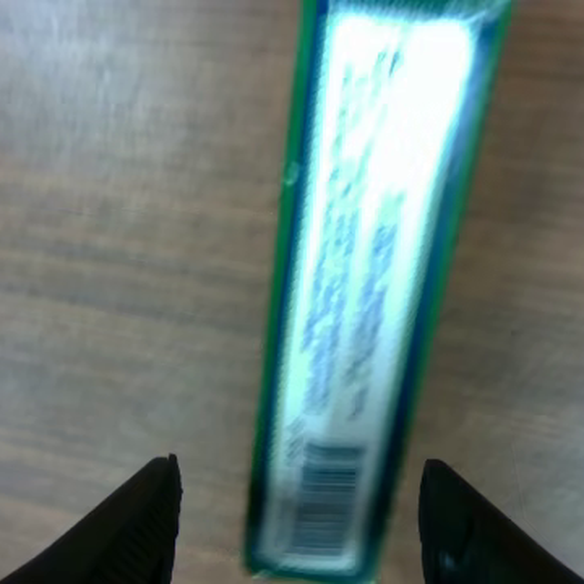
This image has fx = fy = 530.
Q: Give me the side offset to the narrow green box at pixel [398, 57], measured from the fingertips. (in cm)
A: 1.1 right
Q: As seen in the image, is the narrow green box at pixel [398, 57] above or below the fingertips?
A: above
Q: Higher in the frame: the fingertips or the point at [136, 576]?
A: the fingertips
